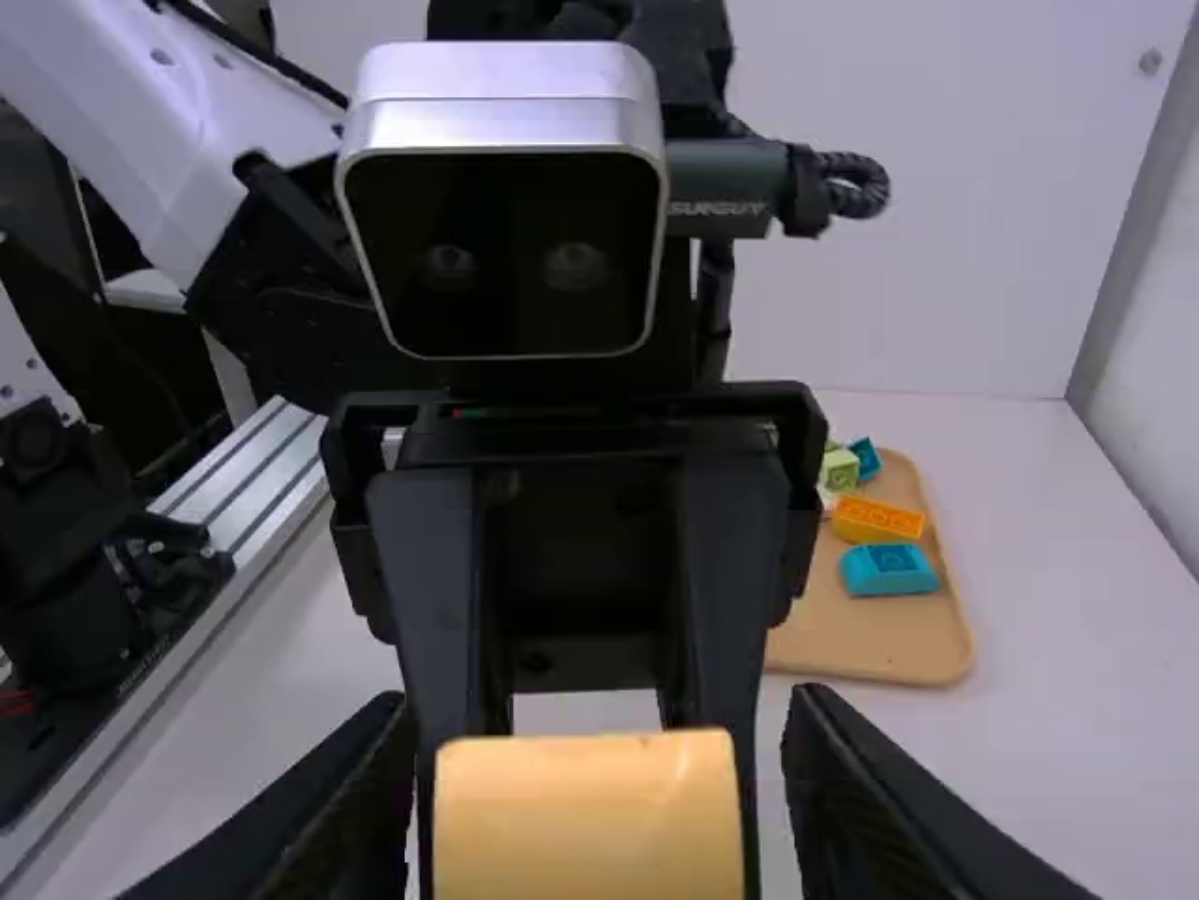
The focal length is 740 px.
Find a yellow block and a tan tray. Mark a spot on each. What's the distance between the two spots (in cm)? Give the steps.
Yellow block: pixel (609, 816), depth ≈ 7.4 cm
Tan tray: pixel (885, 638), depth ≈ 48.5 cm
Gap across the image ≈ 20.5 cm
Depth gap = 48.5 − 7.4 = 41.1 cm
Straight-line distance = √(gap across the image² + depth gap²) = √(20.5² + 41.1²) = 45.9 cm
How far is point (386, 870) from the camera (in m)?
0.083
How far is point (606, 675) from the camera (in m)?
0.165
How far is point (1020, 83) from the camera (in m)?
0.613
